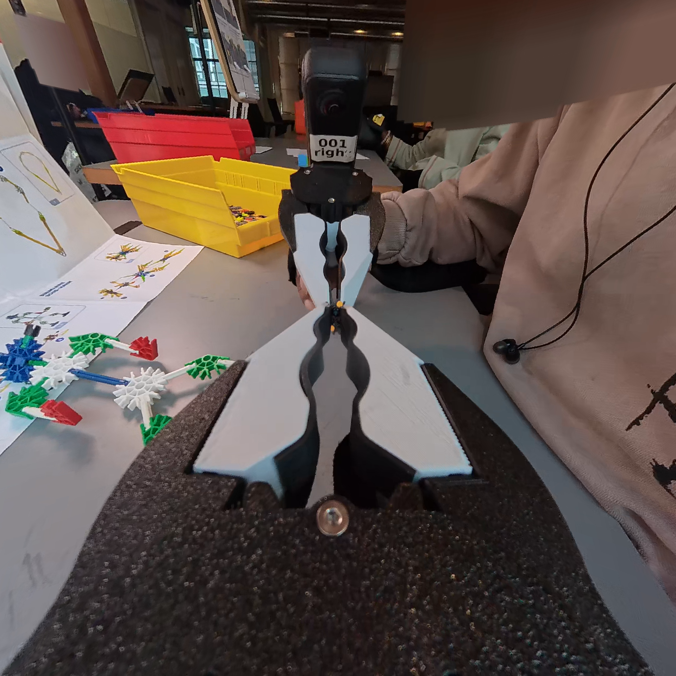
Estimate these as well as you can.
The spot at 340,315 has a depth from the camera of 13.1 cm.
The camera is separated from the spot at 636,579 by 15.7 cm.
The camera's distance to the spot at 52,427 comes out to 21.2 cm.
Comparing how far the spot at 68,223 and the spot at 156,350 are from the camera, the nearer is the spot at 156,350.
The distance from the camera to the spot at 549,315 is 25.2 cm.
The distance from the spot at 549,315 to the spot at 636,579 is 18.2 cm.
